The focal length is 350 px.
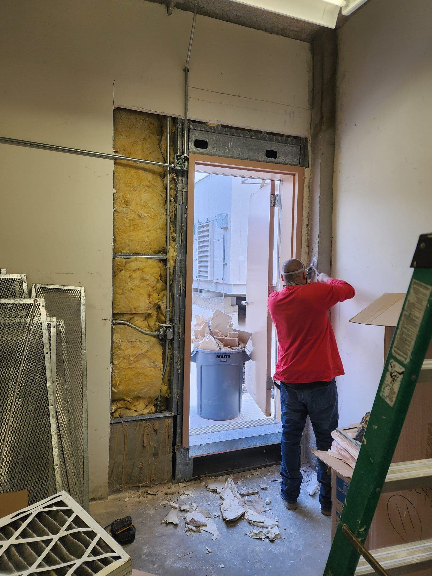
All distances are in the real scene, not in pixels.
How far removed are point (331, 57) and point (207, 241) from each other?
15.0 ft

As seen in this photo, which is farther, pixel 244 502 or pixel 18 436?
pixel 244 502

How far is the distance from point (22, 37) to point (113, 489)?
9.52 feet

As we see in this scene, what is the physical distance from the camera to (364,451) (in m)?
0.77

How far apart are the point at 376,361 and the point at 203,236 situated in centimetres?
530

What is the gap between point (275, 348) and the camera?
10.8ft

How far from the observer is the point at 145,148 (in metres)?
2.48

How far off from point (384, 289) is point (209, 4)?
7.29 feet

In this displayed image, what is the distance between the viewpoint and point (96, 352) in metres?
2.33

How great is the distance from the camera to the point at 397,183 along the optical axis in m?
2.10

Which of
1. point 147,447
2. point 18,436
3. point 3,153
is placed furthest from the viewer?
point 147,447

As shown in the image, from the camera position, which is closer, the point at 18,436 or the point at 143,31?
the point at 18,436

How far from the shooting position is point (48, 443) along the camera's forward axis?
1.77m

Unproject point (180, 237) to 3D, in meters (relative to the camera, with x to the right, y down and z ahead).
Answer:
(-0.25, -0.36, 2.52)

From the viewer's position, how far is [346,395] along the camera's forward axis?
8.41 feet

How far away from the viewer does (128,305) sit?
2469mm

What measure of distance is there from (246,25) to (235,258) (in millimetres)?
3738

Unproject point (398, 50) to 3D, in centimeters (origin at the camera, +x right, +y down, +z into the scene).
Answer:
(110, -143, 208)

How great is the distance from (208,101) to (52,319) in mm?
1809

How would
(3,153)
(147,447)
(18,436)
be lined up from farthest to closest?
(147,447) → (3,153) → (18,436)

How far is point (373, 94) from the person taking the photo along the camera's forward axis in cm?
230

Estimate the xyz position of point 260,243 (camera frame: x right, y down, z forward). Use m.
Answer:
(0.42, -0.42, 3.31)

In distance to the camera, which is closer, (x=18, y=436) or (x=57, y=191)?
(x=18, y=436)
